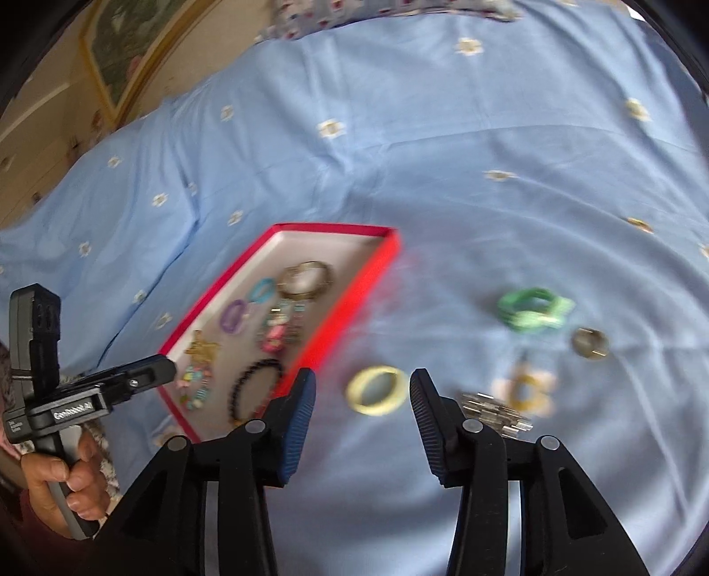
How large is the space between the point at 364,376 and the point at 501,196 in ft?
0.87

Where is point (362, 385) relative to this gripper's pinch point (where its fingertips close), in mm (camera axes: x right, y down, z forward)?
(0, 21, 60)

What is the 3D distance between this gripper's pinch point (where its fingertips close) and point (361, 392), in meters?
0.06

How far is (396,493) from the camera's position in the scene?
12.7 cm

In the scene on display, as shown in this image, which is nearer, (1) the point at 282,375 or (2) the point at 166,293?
(1) the point at 282,375

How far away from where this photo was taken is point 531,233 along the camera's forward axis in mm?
223

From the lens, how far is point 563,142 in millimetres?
275

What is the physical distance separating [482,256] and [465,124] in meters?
0.29

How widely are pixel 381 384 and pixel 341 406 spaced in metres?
0.03

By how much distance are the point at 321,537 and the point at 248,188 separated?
684 millimetres

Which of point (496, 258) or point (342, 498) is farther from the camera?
point (496, 258)

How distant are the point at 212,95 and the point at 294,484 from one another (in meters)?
0.85

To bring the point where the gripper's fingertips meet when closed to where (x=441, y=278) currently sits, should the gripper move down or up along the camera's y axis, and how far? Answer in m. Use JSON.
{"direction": "up", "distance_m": 0.060}

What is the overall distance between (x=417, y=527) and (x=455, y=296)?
179 mm

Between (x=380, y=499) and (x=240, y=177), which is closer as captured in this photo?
(x=380, y=499)

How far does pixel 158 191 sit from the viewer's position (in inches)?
25.30

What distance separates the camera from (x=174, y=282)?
546mm

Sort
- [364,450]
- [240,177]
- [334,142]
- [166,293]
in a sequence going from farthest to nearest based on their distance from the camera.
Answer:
[240,177] > [166,293] > [334,142] > [364,450]

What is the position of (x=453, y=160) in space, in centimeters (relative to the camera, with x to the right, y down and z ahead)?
(14.9, -23.1, 37.5)

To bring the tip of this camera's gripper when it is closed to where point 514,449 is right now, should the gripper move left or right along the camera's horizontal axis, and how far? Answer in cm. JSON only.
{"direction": "right", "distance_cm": 4.7}

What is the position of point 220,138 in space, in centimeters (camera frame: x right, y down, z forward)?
(-37.6, -44.5, 56.0)

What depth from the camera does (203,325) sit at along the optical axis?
32.5 cm

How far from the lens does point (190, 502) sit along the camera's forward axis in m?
0.05

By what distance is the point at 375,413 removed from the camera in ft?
0.56

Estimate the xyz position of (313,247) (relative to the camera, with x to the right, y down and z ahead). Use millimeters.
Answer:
(-62, -76, 356)

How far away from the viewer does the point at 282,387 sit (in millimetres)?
190

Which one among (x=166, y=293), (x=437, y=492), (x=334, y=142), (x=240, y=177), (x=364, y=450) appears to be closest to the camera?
(x=437, y=492)
